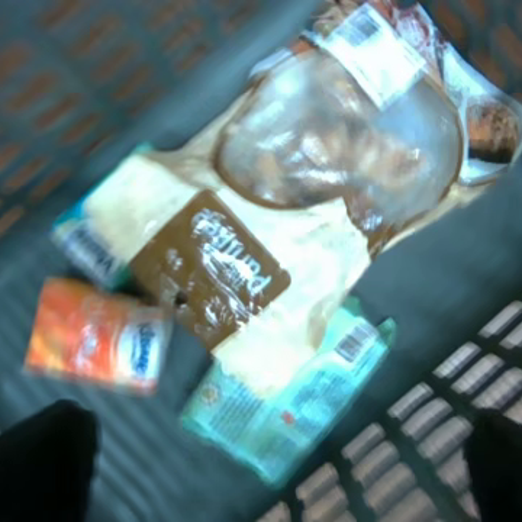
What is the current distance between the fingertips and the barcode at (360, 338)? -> Roughly 18.9 cm.
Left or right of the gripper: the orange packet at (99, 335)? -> Left.
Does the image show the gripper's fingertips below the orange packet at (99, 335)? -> Yes.
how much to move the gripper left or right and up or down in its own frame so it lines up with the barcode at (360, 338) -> 4.9 cm right, 9.0 cm down.
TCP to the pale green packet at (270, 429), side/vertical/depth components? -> 0.3 cm left, 13.2 cm down, 12.9 cm forward.
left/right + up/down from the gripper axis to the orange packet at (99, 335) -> 10.0 cm left, 8.2 cm down.
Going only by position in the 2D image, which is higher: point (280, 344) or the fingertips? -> Point (280, 344).
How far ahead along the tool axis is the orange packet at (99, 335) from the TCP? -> Roughly 14.9 cm.
